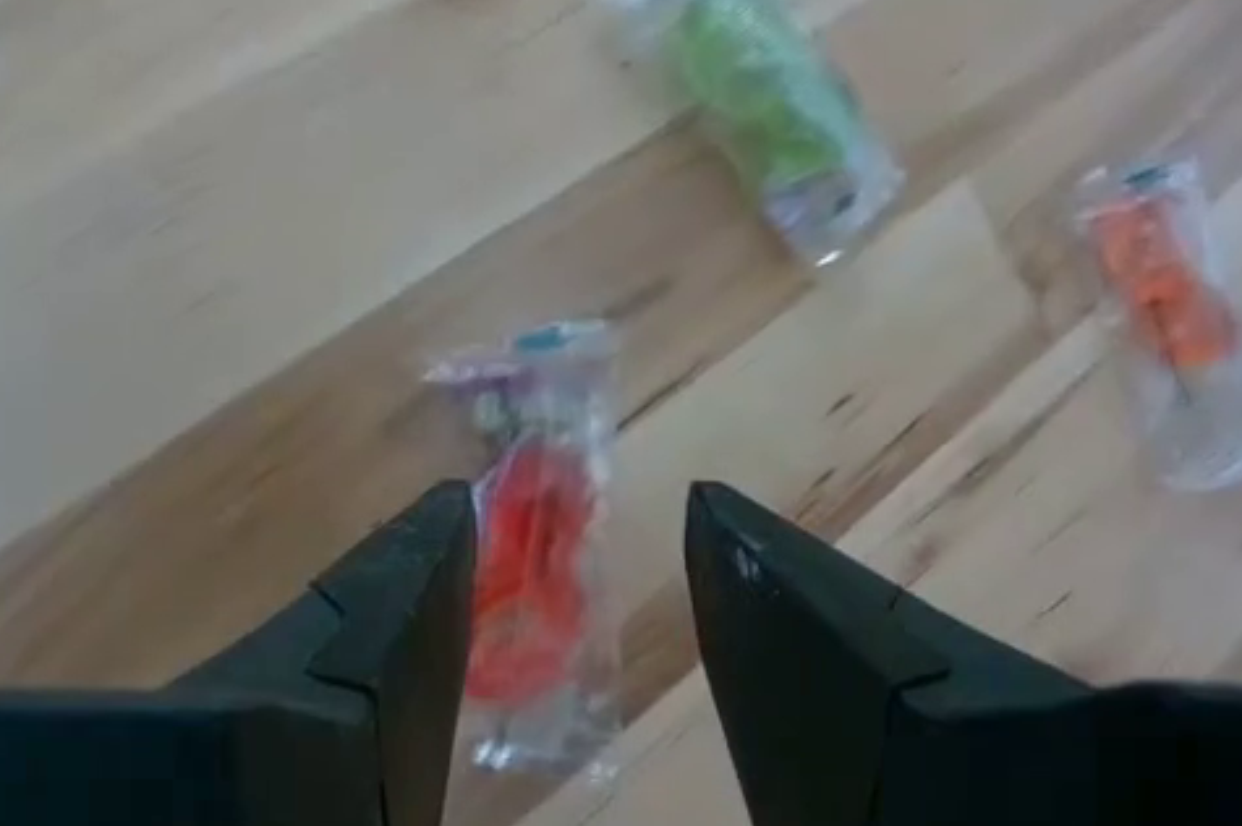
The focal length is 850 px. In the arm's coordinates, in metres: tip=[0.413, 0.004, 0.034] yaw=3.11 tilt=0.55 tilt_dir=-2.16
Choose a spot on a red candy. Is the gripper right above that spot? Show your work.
Red candy: pixel (529, 537)
Where the gripper would land: (502, 512)
Offset right in the image ~ 0.005 m
Offset up in the image ~ -0.004 m
Image right, in the arm's axes = (cos(yaw), sin(yaw)) = (cos(3.11), sin(3.11)) = (-1.000, 0.032)
Image up, in the arm's axes = (-sin(yaw), cos(yaw)) = (-0.032, -1.000)
Move = offset right * image right + offset up * image up = 0.005 * (-1.000, 0.032) + (-0.004) * (-0.032, -1.000) = (-0.005, 0.004) m
Target = tip + move = (0.413, 0.004) + (-0.005, 0.004) = (0.408, 0.008) m
Distance to move = sqrt((-0.005)**2 + 0.004**2) = 0.006 m
Lined up (within 0.02 m)? 0.006 < 0.02, so yes
